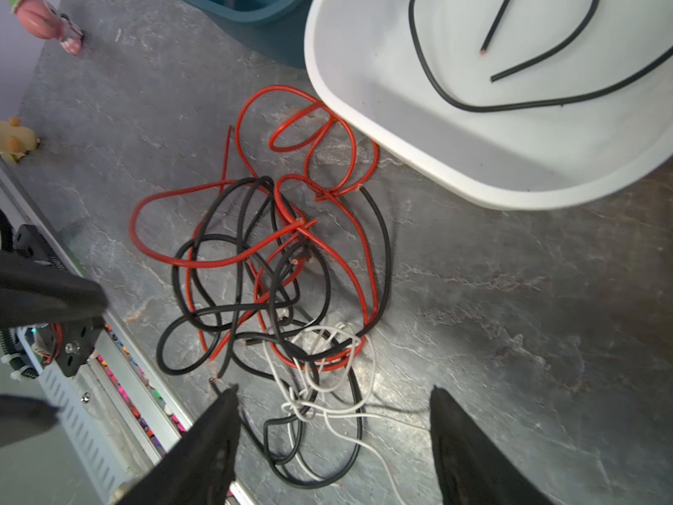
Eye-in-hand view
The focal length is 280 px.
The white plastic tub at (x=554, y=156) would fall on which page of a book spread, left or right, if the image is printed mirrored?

left

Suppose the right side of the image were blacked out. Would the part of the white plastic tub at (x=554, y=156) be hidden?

yes

